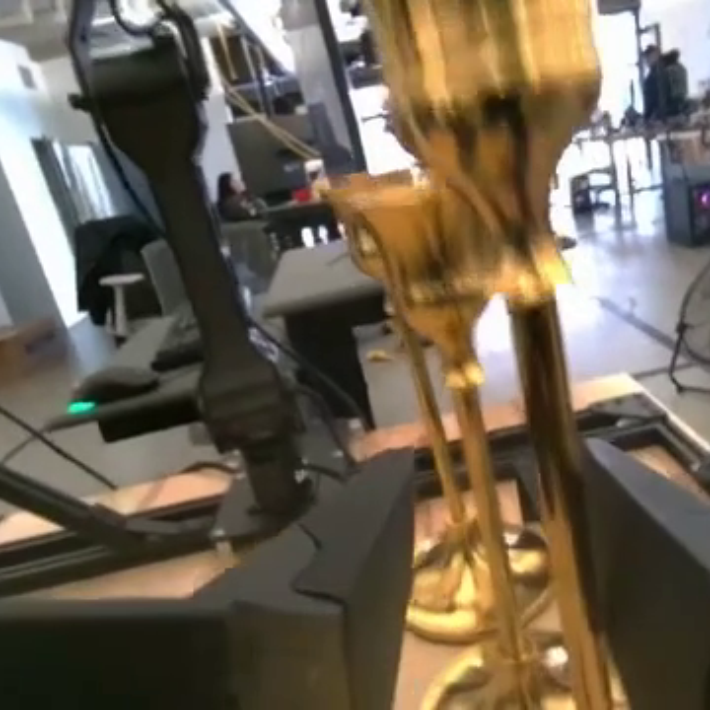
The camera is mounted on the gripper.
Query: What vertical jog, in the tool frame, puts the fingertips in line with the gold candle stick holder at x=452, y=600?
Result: down by 4.3 in
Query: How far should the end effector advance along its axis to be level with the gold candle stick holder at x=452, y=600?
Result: 3.6 in
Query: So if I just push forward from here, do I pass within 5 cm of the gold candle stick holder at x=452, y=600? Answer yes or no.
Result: no
